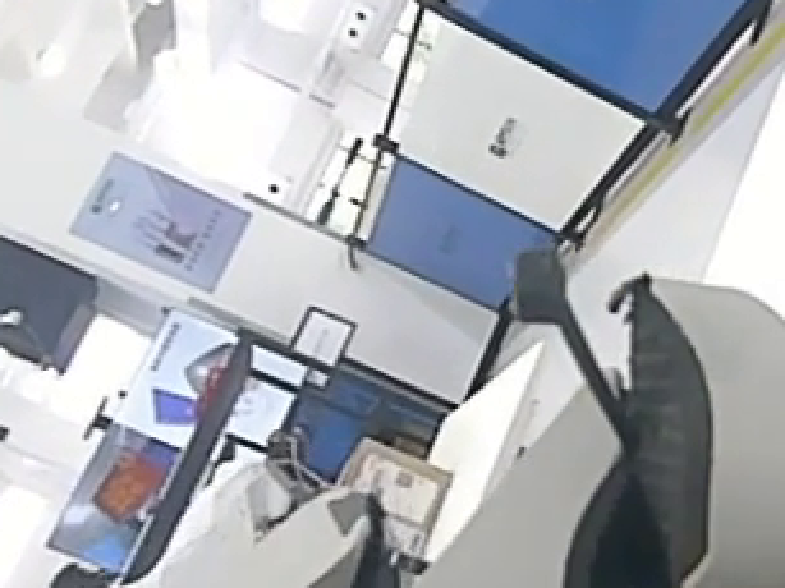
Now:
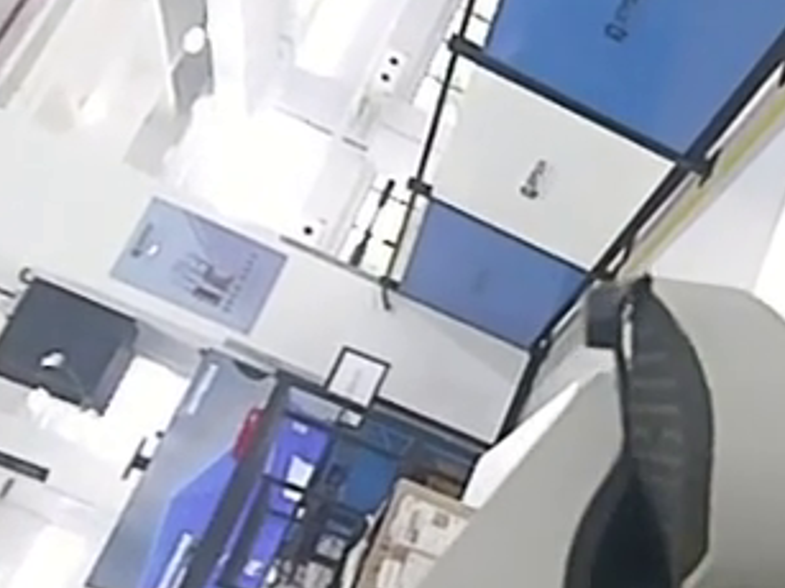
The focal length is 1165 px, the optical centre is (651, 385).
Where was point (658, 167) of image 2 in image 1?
[628, 125]
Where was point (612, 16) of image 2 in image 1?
out of view
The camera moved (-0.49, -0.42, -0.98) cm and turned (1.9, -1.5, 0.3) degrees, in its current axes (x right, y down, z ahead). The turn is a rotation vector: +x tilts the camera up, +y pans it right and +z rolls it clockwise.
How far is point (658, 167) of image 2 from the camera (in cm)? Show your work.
In image 1: (628, 125)
Lens distortion: small
Without the rotation = (628, 125) rotated by (-1.9, 1.5, -0.3) degrees = (657, 165)
Parallax in y = 165 - 167 = -2 px, too small to triangulate
Depth: about 439.0 cm
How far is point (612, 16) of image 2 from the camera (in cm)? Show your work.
In image 1: out of view, so can't triangulate
Depth: about 379.3 cm
